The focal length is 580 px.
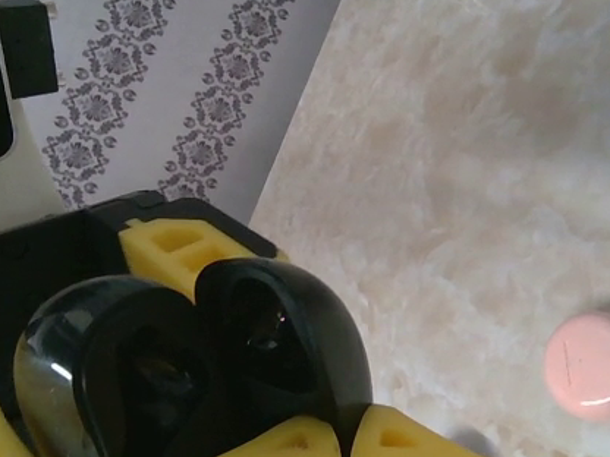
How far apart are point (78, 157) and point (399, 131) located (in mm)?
399

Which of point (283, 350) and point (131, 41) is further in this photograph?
point (131, 41)

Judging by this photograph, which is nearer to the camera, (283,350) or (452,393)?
(283,350)

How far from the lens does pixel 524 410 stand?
293 millimetres

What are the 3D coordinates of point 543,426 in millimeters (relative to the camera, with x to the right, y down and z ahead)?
(119, 100, 281)

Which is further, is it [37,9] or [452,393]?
[452,393]

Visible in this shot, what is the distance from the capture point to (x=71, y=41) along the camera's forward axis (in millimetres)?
665

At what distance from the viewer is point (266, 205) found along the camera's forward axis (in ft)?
2.254

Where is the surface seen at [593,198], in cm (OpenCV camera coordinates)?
(15.5, -1.6, 30.0)

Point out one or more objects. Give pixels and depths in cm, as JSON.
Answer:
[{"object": "open black case", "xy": [169, 380], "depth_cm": 9.0}]

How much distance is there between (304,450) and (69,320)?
0.039m

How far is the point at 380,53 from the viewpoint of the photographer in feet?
1.874

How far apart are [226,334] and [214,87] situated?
68.2 centimetres

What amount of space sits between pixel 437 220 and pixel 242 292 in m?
0.335

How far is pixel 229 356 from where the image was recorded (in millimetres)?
93

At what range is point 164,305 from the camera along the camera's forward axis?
0.092 metres

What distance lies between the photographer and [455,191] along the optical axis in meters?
0.400

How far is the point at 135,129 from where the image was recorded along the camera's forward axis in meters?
0.710
